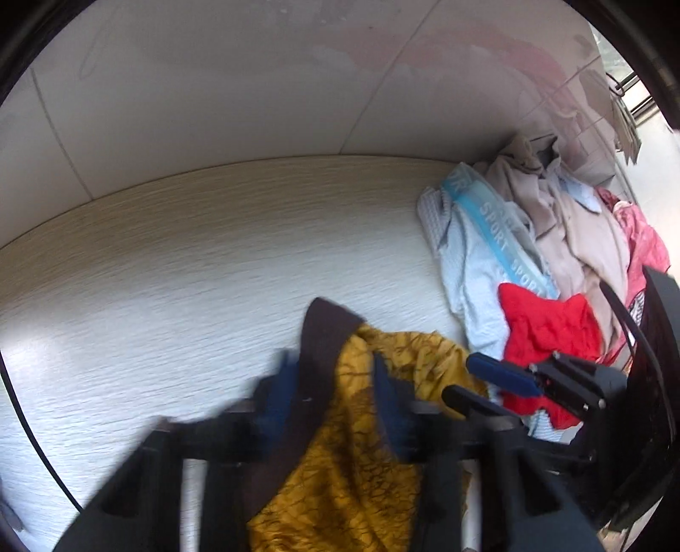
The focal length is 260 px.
[request] Can you estimate how far pixel (296, 272) is from pixel (483, 292) (inches)?
[reply] 5.5
[request] Tell me the distance from the viewpoint to pixel (493, 215). (Unit: inches)
[reply] 7.2
[request] Camera distance of pixel (483, 292) (inches)?
[reply] 7.0
[request] From this vantage point, how far off is pixel (287, 80) (inches)?
[reply] 4.3
[request] What's the depth of pixel (296, 272) in this frame (inches)?
[reply] 5.9
[request] Would you say pixel (381, 195) sits under 20in away from the camera?
[reply] Yep
